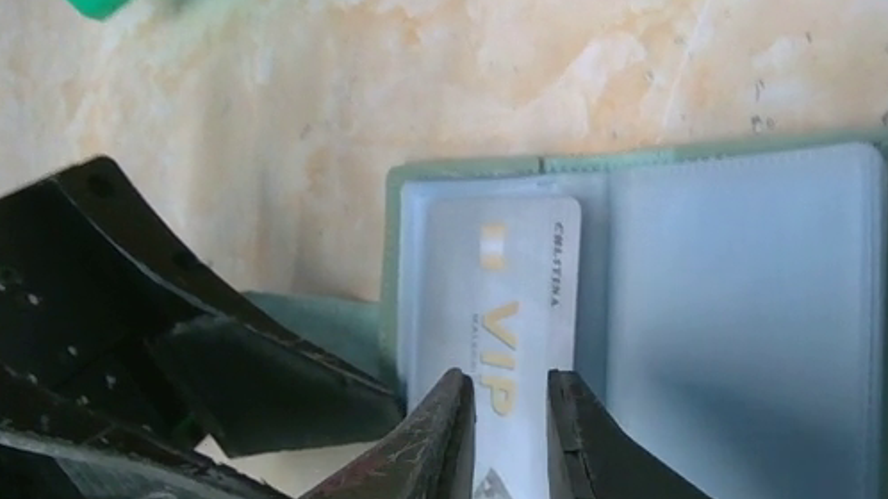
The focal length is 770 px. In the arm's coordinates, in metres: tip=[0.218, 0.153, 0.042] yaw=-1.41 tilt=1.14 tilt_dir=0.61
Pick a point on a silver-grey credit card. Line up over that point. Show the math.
Silver-grey credit card: pixel (493, 330)
Going straight down, the gripper lands at: (617, 379)
Gap right in the image ≈ -0.028 m
Gap up in the image ≈ 0.012 m
Image right, in the arm's axes = (cos(yaw), sin(yaw)) = (cos(-1.41), sin(-1.41)) = (0.160, -0.987)
Image up, in the arm's axes = (-sin(yaw), cos(yaw)) = (0.987, 0.160)
Move = gap right · image right + gap up · image up = -0.028 · (0.160, -0.987) + 0.012 · (0.987, 0.160) = (0.007, 0.030) m
New position = tip + move = (0.218, 0.153) + (0.007, 0.030) = (0.225, 0.183) m
Length of the move = √(0.007² + 0.030²) = 0.031 m
Lined up to begin with (within 0.02 m)? 0.031 ≥ 0.02, so no
